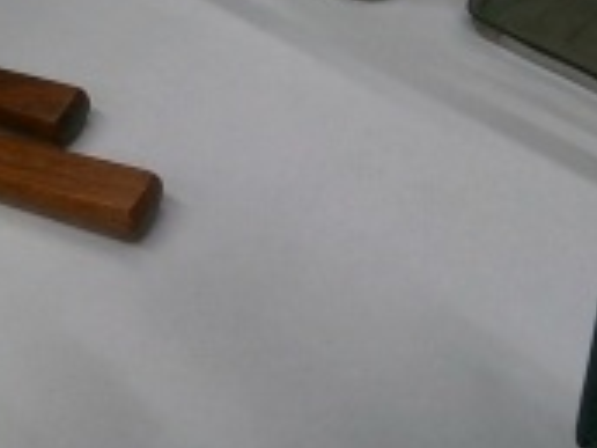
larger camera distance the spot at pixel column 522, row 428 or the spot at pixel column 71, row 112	spot at pixel column 71, row 112
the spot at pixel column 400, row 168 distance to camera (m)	0.19
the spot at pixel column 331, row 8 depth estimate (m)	0.23
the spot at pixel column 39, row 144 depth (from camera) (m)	0.18
